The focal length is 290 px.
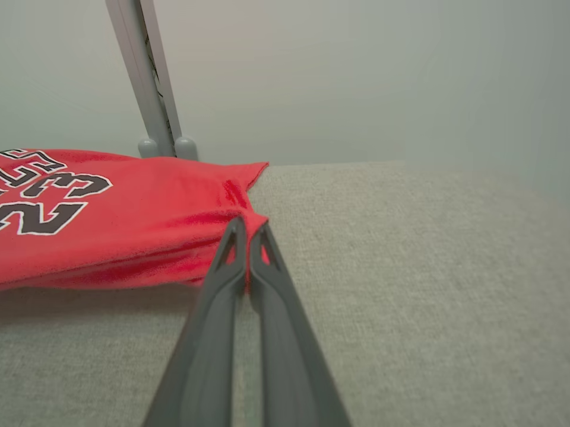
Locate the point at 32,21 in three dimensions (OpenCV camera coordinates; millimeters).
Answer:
(-362, -279, 363)

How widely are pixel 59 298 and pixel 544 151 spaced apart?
2.533 feet

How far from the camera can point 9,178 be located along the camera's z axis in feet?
0.753

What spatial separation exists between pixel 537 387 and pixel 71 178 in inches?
12.97

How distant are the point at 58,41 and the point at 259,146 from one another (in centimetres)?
35.5

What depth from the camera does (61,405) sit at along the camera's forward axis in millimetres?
117

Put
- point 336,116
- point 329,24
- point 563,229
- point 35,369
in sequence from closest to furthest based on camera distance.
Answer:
point 35,369 < point 563,229 < point 329,24 < point 336,116

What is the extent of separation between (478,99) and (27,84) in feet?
2.452

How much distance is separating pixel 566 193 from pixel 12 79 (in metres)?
1.084

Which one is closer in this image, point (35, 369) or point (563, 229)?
point (35, 369)

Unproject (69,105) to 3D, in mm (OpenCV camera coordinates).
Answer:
(-369, -187, 452)

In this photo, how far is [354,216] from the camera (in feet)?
0.730

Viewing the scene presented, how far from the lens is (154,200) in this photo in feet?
0.644

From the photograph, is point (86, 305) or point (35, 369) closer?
point (35, 369)

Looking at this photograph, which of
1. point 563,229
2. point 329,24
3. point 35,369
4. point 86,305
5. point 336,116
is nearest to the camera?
point 35,369

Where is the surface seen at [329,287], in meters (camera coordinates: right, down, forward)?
(0.026, 0.043, 0.175)

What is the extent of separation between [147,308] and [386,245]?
0.155 meters

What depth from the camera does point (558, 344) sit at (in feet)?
0.528

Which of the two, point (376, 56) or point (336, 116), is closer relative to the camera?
point (376, 56)

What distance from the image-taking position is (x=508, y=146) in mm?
570

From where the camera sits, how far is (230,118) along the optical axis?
50.1cm

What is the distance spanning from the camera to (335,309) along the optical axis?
0.541 ft

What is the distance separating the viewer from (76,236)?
6.73 inches
